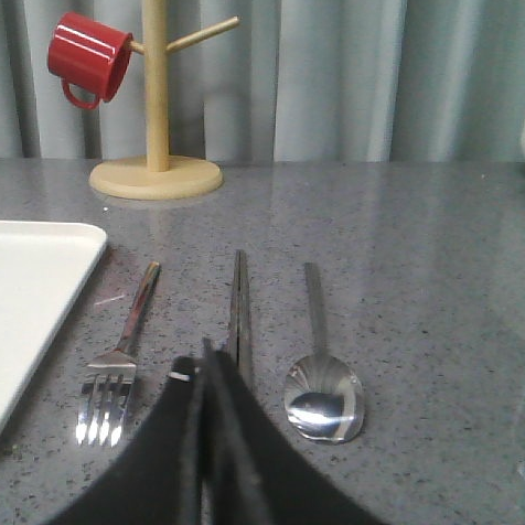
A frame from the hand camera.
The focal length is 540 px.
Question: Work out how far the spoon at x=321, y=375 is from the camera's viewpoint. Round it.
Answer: It's about 11 inches away.

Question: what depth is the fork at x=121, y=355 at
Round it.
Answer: Somewhere near 11 inches.

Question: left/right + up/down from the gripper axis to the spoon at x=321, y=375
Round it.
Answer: You'd move 2 inches right and 3 inches down.

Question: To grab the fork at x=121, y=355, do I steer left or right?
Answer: My answer: left.

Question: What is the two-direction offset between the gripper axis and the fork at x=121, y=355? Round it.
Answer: It's 2 inches left and 3 inches down.

